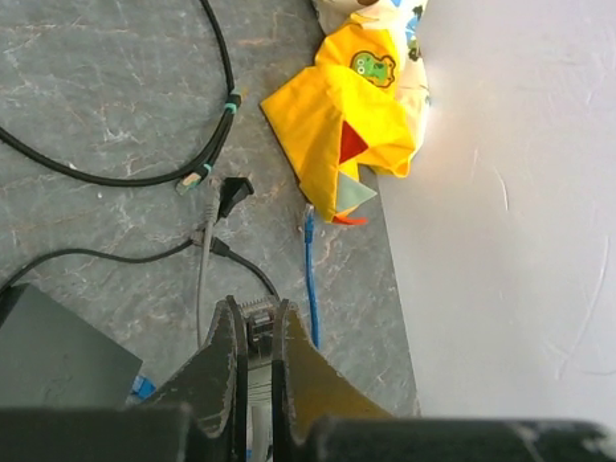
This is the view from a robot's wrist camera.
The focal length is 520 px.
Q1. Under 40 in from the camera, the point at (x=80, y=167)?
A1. yes

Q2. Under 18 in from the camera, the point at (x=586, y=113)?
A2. no

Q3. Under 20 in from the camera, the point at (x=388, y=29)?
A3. no

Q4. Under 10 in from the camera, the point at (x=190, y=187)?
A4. no

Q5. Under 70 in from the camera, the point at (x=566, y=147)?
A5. yes

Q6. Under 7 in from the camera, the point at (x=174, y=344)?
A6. no

